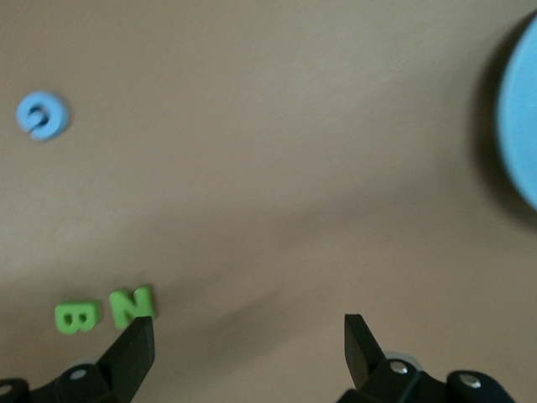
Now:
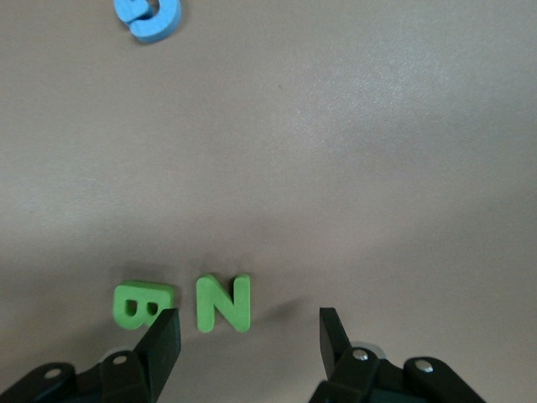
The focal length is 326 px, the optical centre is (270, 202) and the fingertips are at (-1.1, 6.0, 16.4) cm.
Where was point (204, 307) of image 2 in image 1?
[117, 312]
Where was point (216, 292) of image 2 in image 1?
[124, 300]
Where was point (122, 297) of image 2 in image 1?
[60, 313]
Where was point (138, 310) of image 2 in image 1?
[73, 320]
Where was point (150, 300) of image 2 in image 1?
[80, 312]
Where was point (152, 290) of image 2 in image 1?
[81, 305]
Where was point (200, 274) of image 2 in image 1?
[113, 289]
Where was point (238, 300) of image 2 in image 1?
[140, 304]
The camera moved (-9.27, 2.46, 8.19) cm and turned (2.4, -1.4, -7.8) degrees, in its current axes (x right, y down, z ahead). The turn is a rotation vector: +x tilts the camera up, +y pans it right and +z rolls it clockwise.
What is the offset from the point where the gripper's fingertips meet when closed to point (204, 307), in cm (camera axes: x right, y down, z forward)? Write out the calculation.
Same point in image 1: (117, 312)
Lens distortion: small
With the camera's turn undone = (117, 312) rotated by (-2.4, 1.4, 7.8) degrees = (110, 305)
Parallax in x = 110 - 204 = -94 px
Pixels from centre = 110 - 270 = -160 px
Depth = (focal length * move right - pixels from centre * move ahead) / parallax = (326 * (-9.27) - (-160) * 8.19) / (-94) = (-3022.02 - (-1310.4)) / (-94) = -1711.62 / (-94) = 18.2 cm
Right of the camera = (x - centre x) * depth / focal length = (204 - 270) * 18.2 / 326 = -3.7 cm
Down from the camera = (y - centre y) * depth / focal length = (307 - 202) * 18.2 / 326 = 5.9 cm
From the fingertips = (right, down, depth) - fingertips = (-3.7, 5.9, 18.2) - (-1.1, 6.0, 16.4) = (-2.6, -0.1, 1.8) cm
Between the fingers? no
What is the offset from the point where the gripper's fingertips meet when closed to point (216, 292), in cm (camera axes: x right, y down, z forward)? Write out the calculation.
Same point in image 1: (124, 300)
Lens distortion: small
With the camera's turn undone = (124, 300) rotated by (-2.4, 1.4, 7.8) degrees = (119, 294)
Parallax in x = 119 - 216 = -97 px
Pixels from centre = 119 - 270 = -151 px
Depth = (focal length * move right - pixels from centre * move ahead) / parallax = (326 * (-9.27) - (-151) * 8.19) / (-97) = (-3022.02 - (-1236.69)) / (-97) = -1785.33 / (-97) = 18.4 cm
Right of the camera = (x - centre x) * depth / focal length = (216 - 270) * 18.4 / 326 = -3.0 cm
Down from the camera = (y - centre y) * depth / focal length = (292 - 202) * 18.4 / 326 = 5.1 cm
From the fingertips = (right, down, depth) - fingertips = (-3.0, 5.1, 18.4) - (-1.1, 6.0, 16.4) = (-1.9, -0.9, 2.0) cm
Between the fingers? no
